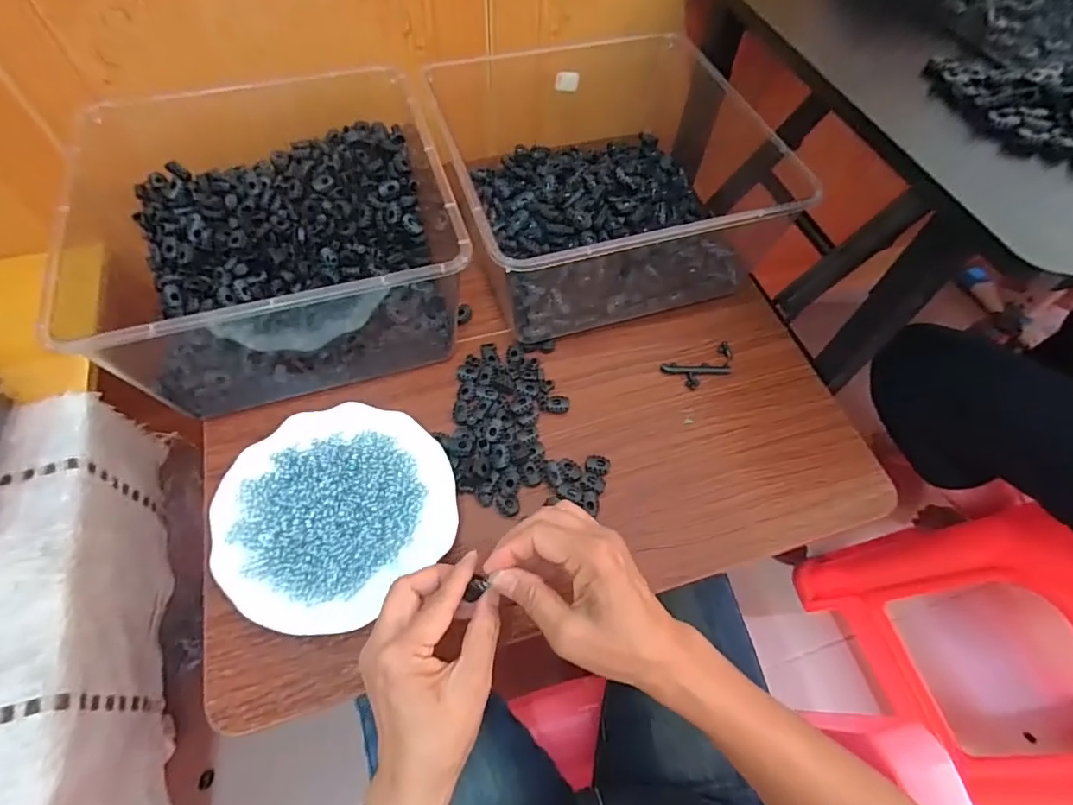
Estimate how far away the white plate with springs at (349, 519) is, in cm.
42.8
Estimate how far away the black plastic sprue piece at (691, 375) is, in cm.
52.6
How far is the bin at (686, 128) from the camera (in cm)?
57.6
